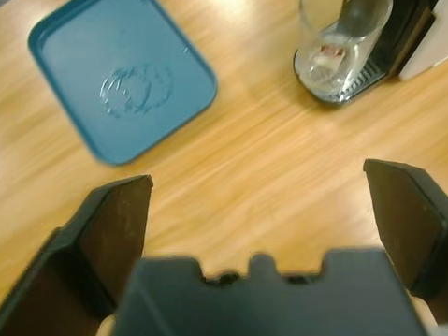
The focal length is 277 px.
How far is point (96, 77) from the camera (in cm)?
34.2
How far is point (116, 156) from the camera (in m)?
0.324
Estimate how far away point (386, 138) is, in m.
0.304
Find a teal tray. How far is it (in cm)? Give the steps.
Position in the image: (120, 65)
Edge pixels: (64, 106), (177, 27)
Span in pixels = sqrt((177 - 64)^2 + (106 - 27)^2) = 138 px
Physical span: about 16.8 cm
Distance from the camera = focal length * physical span / span in pixels = 277 * 16.8 / 138 = 33.7 cm
